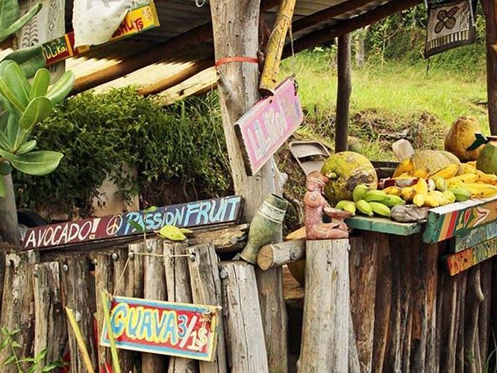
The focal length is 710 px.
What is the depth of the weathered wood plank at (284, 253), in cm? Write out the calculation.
Endpoints: (256, 260), (305, 246)
Physical size ~ 20.1 cm
Size in the image = sqrt((305 - 256)**2 + (260 - 246)**2) = 51 px
Depth = focal length * physical size / size in the image = 710 * 20.1 / 51 = 279.8 cm
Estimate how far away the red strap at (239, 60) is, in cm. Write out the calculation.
Endpoints: (215, 62), (258, 59)
Physical size ~ 17.4 cm
Size in the image = sqrt((258 - 215)**2 + (62 - 59)**2) = 43 px
Depth = focal length * physical size / size in the image = 710 * 17.4 / 43 = 287.3 cm
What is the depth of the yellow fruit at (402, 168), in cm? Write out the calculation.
Endpoints: (393, 172), (414, 168)
Physical size ~ 11.8 cm
Size in the image = sqrt((414 - 393)**2 + (172 - 168)**2) = 21 px
Depth = focal length * physical size / size in the image = 710 * 11.8 / 21 = 399.0 cm
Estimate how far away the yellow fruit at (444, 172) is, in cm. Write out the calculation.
Endpoints: (430, 177), (460, 163)
Physical size ~ 17.9 cm
Size in the image = sqrt((460 - 430)**2 + (177 - 163)**2) = 33 px
Depth = focal length * physical size / size in the image = 710 * 17.9 / 33 = 385.1 cm
